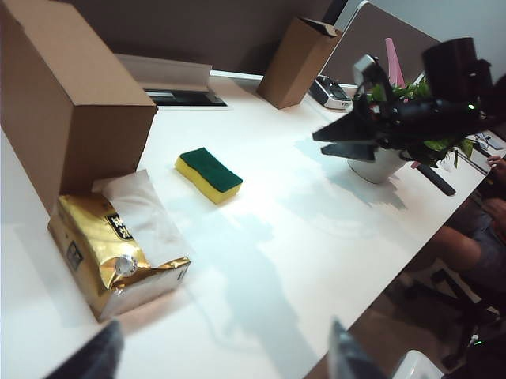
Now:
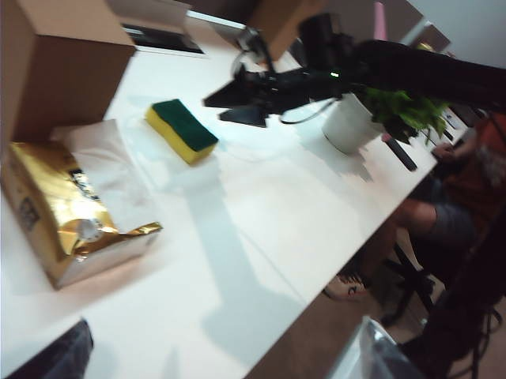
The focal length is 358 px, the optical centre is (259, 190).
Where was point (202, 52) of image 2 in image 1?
[226, 105]
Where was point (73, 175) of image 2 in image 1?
[111, 219]
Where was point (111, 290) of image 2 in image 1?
[148, 322]
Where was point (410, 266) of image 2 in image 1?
[467, 298]
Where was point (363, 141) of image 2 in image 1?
[391, 170]
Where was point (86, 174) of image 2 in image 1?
[122, 217]
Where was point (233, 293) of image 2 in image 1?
[264, 323]
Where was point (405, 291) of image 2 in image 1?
[463, 327]
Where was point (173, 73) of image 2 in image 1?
[200, 126]
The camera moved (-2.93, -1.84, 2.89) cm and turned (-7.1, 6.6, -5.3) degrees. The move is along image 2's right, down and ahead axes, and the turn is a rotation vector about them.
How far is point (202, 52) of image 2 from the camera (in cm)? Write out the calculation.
In image 1: (226, 105)
Lens distortion: small
Corrected for the turn = (226, 105) rotated by (7.1, -6.6, 5.3) degrees = (192, 50)
Disparity in x = 192 - 202 = -10 px
Pixels from centre = 192 - 259 = -67 px
Depth = (focal length * move right - pixels from centre * move ahead) / disparity = (358 * (-2.93) - (-67) * 2.89) / (-10) = (-1048.94 - (-193.63)) / (-10) = -855.31 / (-10) = 85.5 cm
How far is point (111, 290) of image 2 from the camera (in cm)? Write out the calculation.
In image 1: (148, 322)
Lens distortion: small
Corrected for the turn = (148, 322) rotated by (7.1, -6.6, 5.3) degrees = (96, 266)
Disparity in y = 266 - 290 = -24 px
Pixels from centre = 266 - 190 = 76 px
Depth = (focal length * move down - pixels from centre * move ahead) / disparity = (358 * (-1.84) - 76 * 2.89) / (-24) = (-658.72 - 219.64) / (-24) = -878.36 / (-24) = 36.6 cm
